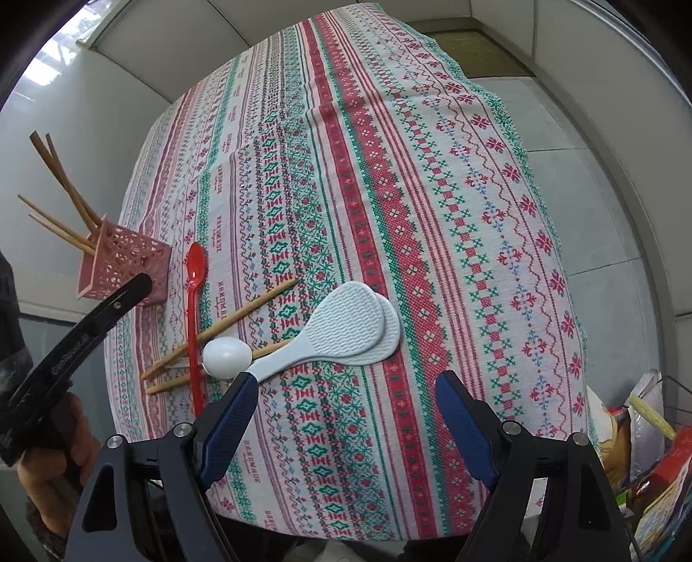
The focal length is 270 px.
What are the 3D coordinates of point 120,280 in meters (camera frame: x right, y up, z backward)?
(-0.228, 0.024, -0.195)

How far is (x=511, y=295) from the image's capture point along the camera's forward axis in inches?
5.82

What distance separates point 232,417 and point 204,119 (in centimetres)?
46.0

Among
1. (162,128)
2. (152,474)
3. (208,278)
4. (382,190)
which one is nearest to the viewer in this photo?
(152,474)

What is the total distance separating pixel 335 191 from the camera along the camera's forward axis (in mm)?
199

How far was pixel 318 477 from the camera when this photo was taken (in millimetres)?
173

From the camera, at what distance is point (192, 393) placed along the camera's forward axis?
0.21m

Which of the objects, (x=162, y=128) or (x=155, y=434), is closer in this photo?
(x=155, y=434)

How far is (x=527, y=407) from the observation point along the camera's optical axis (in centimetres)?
13.4

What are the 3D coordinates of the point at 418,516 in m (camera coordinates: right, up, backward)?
(0.052, -0.156, -0.144)

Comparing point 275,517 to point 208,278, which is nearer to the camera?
point 275,517

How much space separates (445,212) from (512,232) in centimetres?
4.9

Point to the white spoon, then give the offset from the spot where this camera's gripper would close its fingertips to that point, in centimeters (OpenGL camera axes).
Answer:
(227,357), offset (-9.8, -0.6, -6.9)

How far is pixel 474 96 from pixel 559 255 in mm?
154

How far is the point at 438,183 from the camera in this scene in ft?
0.56

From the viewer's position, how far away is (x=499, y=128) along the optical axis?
0.529 ft

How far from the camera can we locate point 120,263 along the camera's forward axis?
0.20 meters

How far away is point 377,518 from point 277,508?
89 millimetres
